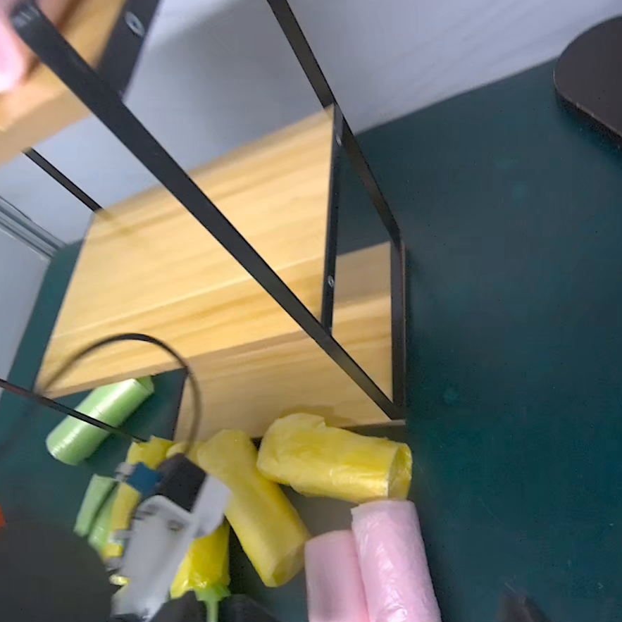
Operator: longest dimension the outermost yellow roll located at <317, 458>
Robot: 13.7 cm
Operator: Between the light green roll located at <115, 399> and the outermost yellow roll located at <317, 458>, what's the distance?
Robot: 31.7 cm
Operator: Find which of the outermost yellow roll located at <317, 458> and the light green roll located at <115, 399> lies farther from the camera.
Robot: The light green roll
